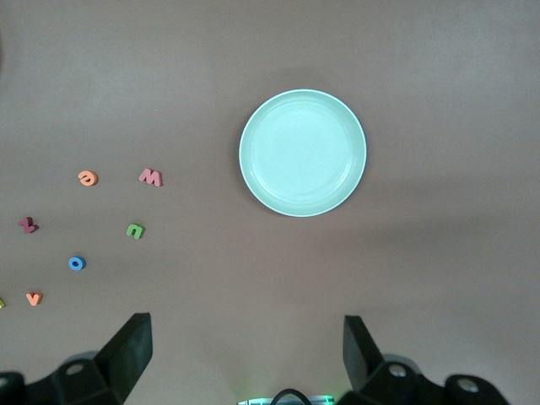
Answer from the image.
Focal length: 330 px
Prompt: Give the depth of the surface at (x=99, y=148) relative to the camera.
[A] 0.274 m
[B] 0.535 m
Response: [B] 0.535 m

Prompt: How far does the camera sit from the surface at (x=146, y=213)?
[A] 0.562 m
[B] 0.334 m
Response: [A] 0.562 m

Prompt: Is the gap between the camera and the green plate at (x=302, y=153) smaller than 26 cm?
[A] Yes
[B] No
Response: [B] No

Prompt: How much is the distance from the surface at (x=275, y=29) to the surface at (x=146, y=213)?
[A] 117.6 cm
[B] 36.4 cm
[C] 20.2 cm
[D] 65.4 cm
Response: [B] 36.4 cm

